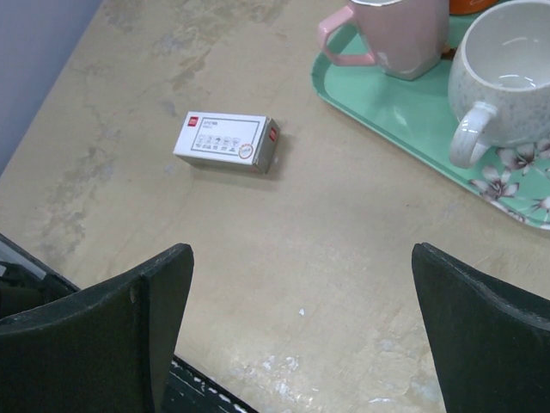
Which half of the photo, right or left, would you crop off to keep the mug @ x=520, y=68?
left
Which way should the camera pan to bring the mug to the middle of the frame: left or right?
right
